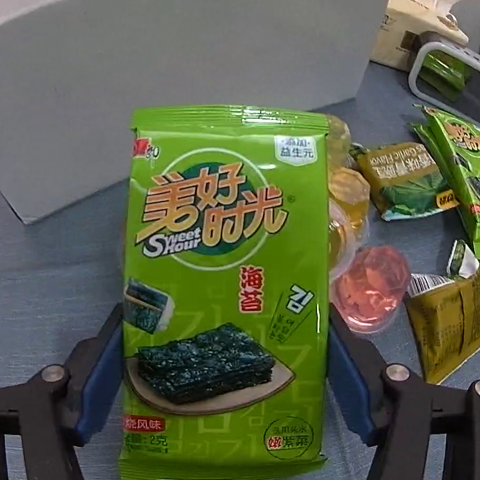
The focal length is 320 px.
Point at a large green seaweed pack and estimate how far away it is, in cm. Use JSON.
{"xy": [227, 253], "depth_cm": 10.3}
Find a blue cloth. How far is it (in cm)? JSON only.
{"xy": [11, 293], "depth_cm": 15.0}
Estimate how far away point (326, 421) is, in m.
0.125
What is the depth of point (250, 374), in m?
0.097
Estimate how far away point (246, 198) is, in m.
0.105
